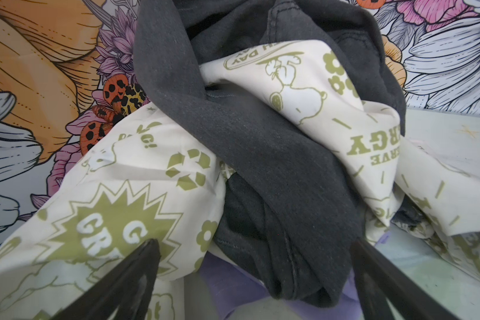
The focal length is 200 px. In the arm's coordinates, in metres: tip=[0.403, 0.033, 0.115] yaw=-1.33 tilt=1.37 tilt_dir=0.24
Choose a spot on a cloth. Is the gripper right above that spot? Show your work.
Cloth: at (143, 189)
Going straight down, the gripper lands at: (253, 277)
Offset right in the image ≈ -0.061 m
Offset up in the image ≈ 0.027 m
Image right, in the arm's axes = (cos(yaw), sin(yaw)) = (cos(-1.33), sin(-1.33)) = (0.238, -0.971)
Image up, in the arm's axes = (-sin(yaw), cos(yaw)) = (0.971, 0.238)
Move = offset right × image right + offset up × image up = -0.061 × (0.238, -0.971) + 0.027 × (0.971, 0.238) = (0.012, 0.066) m
New position = tip + move = (0.403, 0.033) + (0.012, 0.066) = (0.415, 0.099) m
Distance to move = √(0.012² + 0.066²) = 0.067 m
Lined up (within 0.02 m)? 0.067 ≥ 0.02, so no
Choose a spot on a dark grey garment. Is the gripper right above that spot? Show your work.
Dark grey garment: at (290, 226)
Going straight down, the gripper lands at: (253, 277)
Offset right in the image ≈ 0.025 m
Offset up in the image ≈ 0.025 m
Image right, in the arm's axes = (cos(yaw), sin(yaw)) = (cos(-1.33), sin(-1.33)) = (0.238, -0.971)
Image up, in the arm's axes = (-sin(yaw), cos(yaw)) = (0.971, 0.238)
Move = offset right × image right + offset up × image up = 0.025 × (0.238, -0.971) + 0.025 × (0.971, 0.238) = (0.030, -0.018) m
New position = tip + move = (0.403, 0.033) + (0.030, -0.018) = (0.433, 0.015) m
Distance to move = √(0.030² + (-0.018)²) = 0.035 m
Lined up (within 0.02 m)? 0.035 ≥ 0.02, so no
